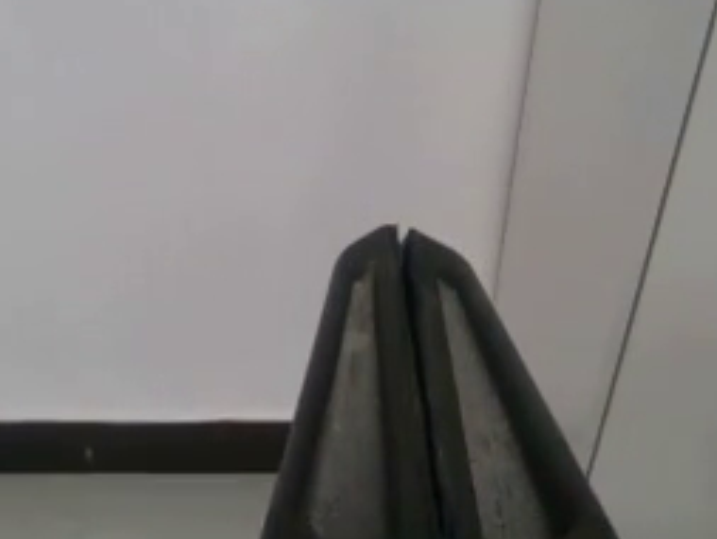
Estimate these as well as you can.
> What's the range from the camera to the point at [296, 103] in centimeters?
The point at [296, 103] sits about 60.5 cm away.
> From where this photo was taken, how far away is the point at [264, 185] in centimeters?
About 63.4 cm.
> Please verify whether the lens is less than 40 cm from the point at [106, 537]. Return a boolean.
False
